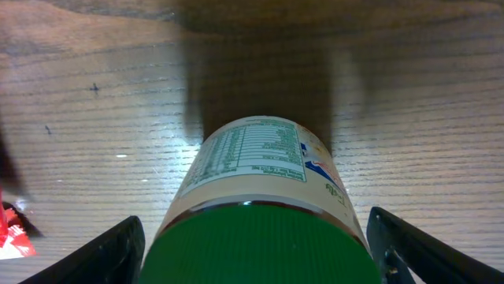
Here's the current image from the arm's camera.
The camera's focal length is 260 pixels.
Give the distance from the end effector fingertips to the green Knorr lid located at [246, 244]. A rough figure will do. 4 cm
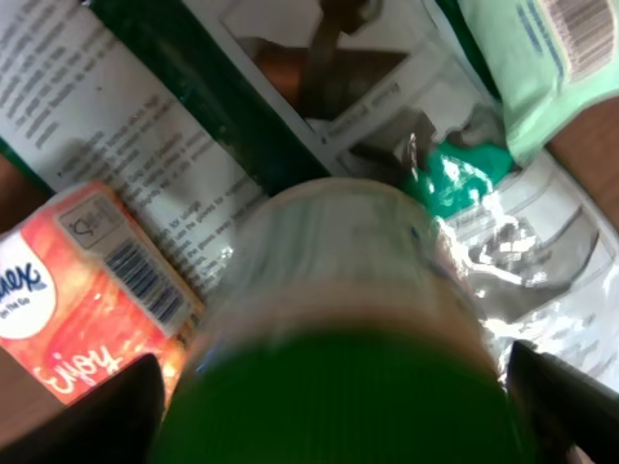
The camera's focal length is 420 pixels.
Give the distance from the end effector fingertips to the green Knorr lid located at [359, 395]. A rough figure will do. 4 cm
